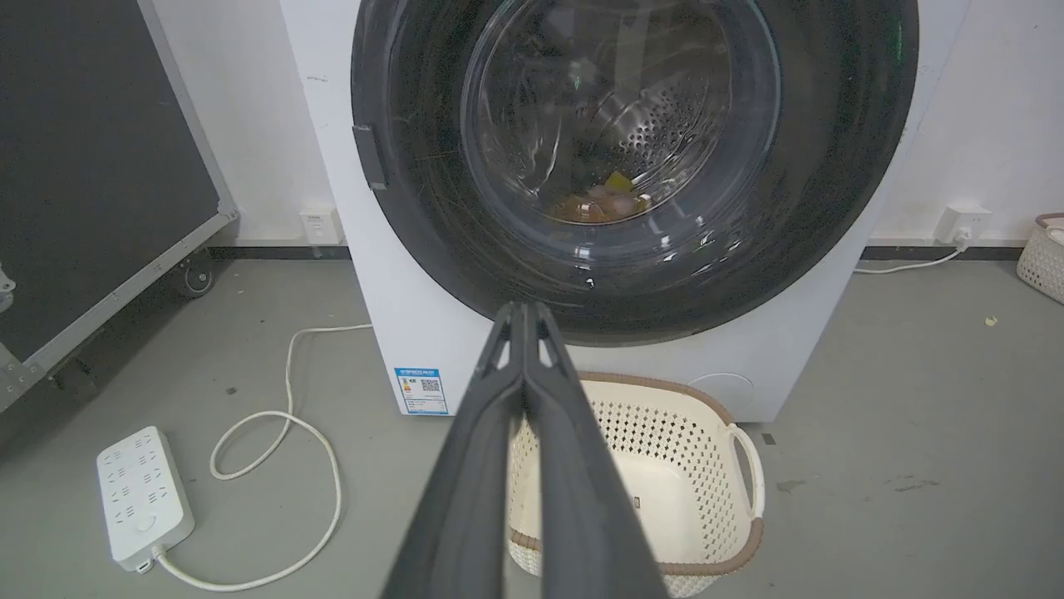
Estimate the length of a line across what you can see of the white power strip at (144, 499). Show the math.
True size ≈ 11.5 cm
Endpoints: (105, 513), (182, 487)
Size in the image = √((182 - 105)² + (513 - 487)²) = 81 px
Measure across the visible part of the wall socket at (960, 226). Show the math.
True size ≈ 10.0 cm
Endpoints: (952, 243), (971, 205)
Size in the image = √((971 - 952)² + (243 - 205)²) = 42 px
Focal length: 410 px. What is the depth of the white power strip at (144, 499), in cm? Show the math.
Depth = focal length × true size / size in the image = 410 × 11.5 / 81 = 58.2 cm
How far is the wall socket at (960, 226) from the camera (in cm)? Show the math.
Depth = focal length × true size / size in the image = 410 × 10.0 / 42 = 97.6 cm
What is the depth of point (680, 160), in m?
0.442
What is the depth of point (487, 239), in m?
0.461
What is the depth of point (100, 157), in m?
0.739
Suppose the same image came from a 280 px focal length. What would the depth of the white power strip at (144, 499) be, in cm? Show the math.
Depth = focal length × true size / size in the image = 280 × 11.5 / 81 = 39.8 cm
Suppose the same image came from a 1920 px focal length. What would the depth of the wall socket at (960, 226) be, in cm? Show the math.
Depth = focal length × true size / size in the image = 1920 × 10.0 / 42 = 457.1 cm
